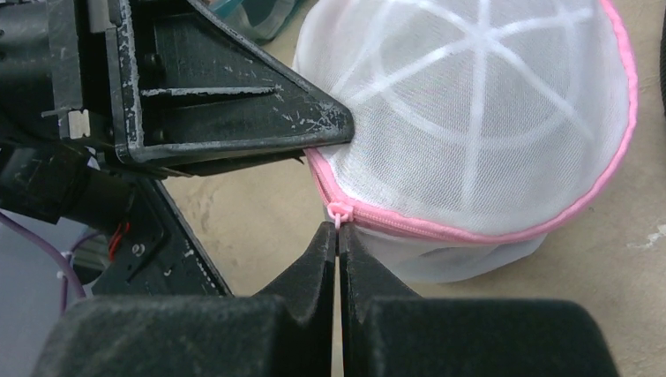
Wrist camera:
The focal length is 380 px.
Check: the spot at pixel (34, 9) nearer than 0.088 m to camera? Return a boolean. False
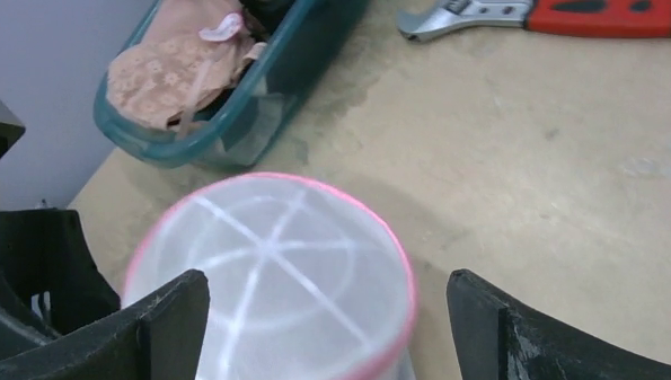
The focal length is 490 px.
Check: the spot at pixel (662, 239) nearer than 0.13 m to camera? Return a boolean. False
